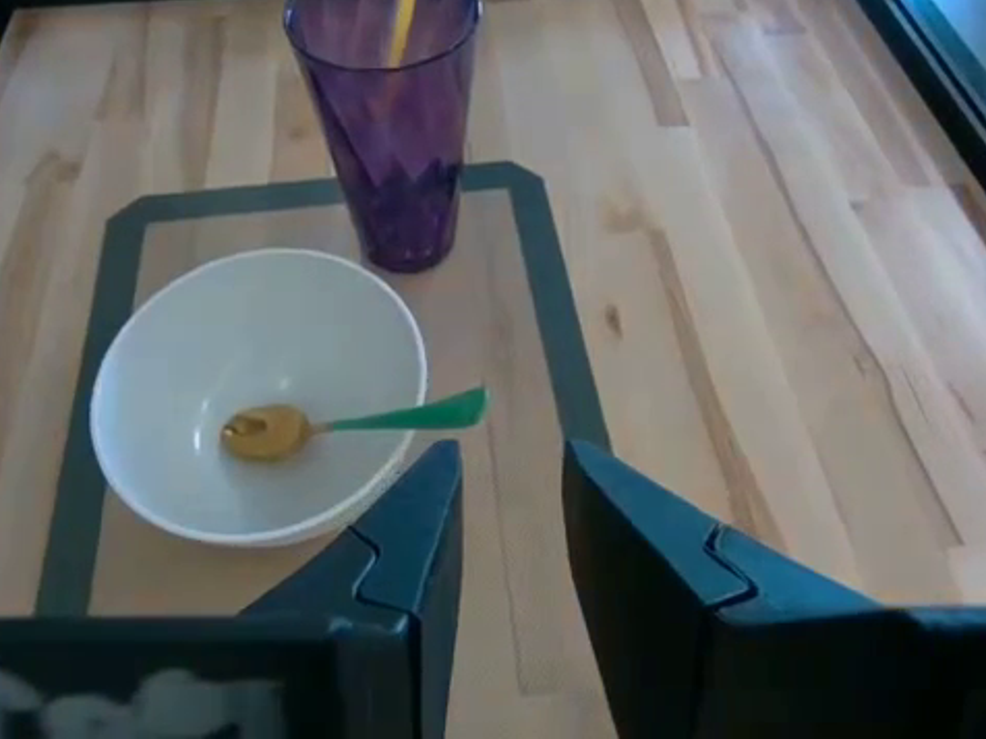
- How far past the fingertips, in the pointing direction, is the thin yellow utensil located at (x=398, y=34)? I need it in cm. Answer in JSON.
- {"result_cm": 28.8}
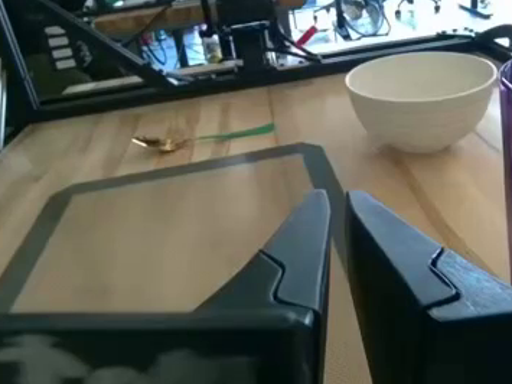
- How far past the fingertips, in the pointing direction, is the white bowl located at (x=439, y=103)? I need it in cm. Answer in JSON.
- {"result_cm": 31.6}
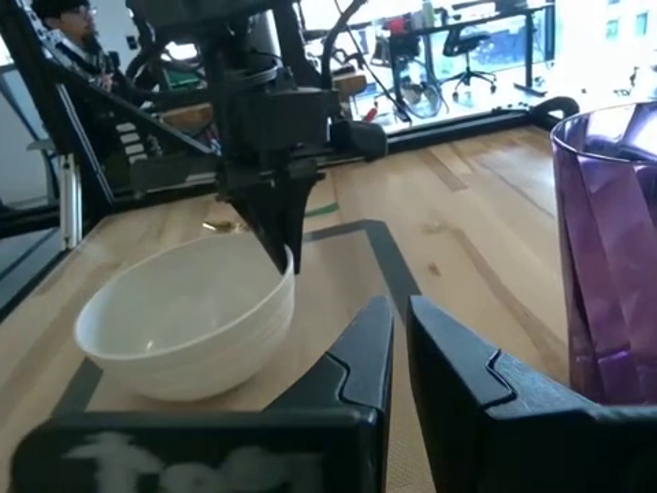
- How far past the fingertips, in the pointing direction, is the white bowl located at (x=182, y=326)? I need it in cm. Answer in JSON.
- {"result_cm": 21.3}
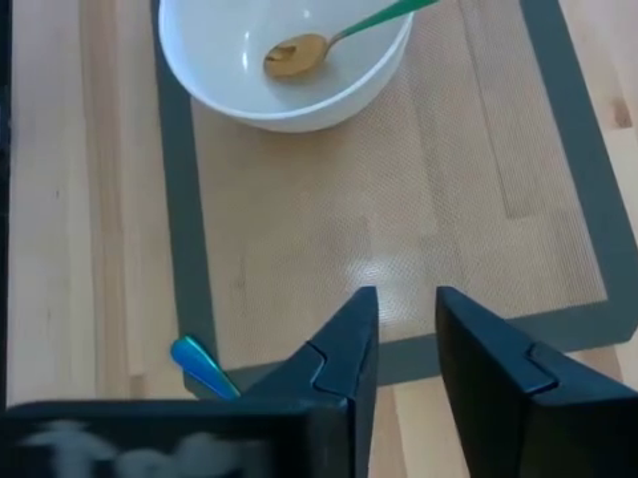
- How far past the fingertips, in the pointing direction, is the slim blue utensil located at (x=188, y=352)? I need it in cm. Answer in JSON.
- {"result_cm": 14.2}
